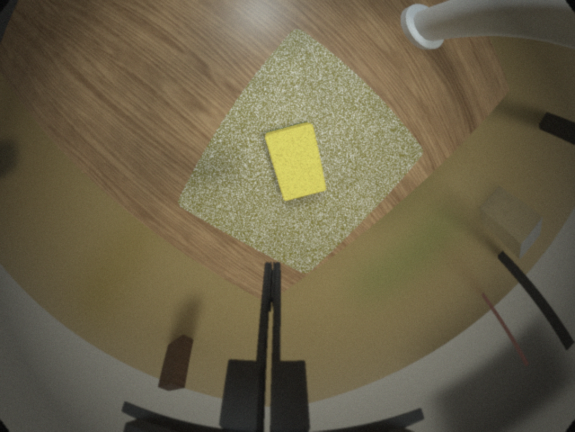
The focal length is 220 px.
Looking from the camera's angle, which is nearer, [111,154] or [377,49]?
[377,49]

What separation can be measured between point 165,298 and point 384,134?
1808mm

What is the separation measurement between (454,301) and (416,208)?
176.6cm

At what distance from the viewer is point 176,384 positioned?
1339 millimetres

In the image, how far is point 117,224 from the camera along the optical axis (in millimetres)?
1113

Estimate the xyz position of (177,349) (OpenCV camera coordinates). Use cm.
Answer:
(-106.8, 129.5, 166.0)

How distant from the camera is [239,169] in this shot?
36.5cm

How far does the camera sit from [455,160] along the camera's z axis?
1.048m

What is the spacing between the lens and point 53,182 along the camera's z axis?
0.893 metres

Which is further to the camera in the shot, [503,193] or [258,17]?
[503,193]

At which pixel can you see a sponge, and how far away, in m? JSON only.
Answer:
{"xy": [296, 160], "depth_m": 0.326}

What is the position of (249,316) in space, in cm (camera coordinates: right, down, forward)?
(-31.0, 81.3, 163.0)

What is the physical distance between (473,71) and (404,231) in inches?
45.83

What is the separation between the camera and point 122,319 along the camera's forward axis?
1.682 metres

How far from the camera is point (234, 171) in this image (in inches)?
14.43

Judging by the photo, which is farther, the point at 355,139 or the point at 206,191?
the point at 206,191

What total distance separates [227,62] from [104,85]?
24.6 cm

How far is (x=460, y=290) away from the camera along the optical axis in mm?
1827
